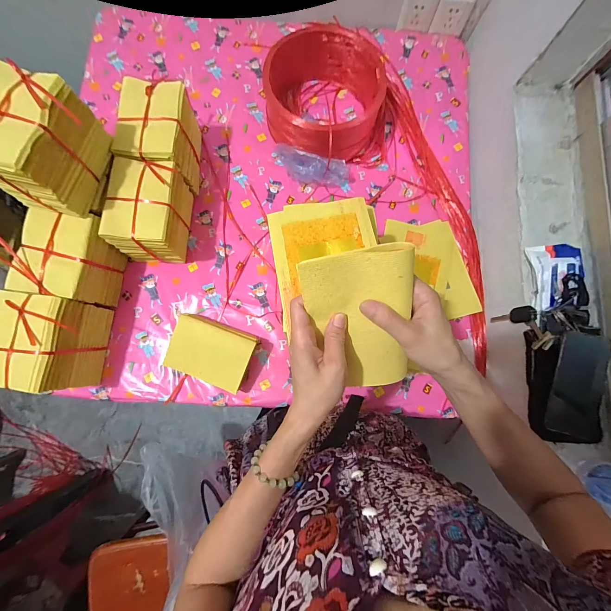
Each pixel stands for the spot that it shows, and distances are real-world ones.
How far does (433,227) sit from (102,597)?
52.82 inches

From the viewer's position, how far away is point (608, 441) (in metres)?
0.472

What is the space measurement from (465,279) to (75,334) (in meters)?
0.814

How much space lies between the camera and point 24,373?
485mm

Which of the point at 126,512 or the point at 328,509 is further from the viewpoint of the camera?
the point at 126,512

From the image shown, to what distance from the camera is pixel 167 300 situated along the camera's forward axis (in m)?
0.652

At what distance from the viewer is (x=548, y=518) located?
310 mm

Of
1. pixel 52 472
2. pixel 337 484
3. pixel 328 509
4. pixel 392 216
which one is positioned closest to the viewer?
pixel 328 509

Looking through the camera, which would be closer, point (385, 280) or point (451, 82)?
point (385, 280)

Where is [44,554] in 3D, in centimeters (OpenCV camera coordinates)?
(-95.4, 90.8, 106.1)

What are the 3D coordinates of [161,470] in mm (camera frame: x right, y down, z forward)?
(-409, 467, 823)

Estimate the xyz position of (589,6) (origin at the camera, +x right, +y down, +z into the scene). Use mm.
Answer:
(477, -502, 489)

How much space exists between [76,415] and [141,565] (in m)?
0.736

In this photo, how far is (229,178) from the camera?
0.705m

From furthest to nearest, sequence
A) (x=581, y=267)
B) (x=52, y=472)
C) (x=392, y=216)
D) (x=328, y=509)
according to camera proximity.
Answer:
(x=52, y=472)
(x=392, y=216)
(x=581, y=267)
(x=328, y=509)

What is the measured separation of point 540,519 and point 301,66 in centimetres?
92.6

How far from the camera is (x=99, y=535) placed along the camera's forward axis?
1.177 meters

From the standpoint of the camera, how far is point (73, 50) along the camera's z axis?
2.908 feet

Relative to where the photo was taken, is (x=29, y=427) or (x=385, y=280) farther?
(x=29, y=427)

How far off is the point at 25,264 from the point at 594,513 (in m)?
0.840

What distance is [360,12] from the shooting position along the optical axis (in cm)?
87.6

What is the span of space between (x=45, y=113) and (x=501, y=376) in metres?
0.894

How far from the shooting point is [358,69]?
688mm
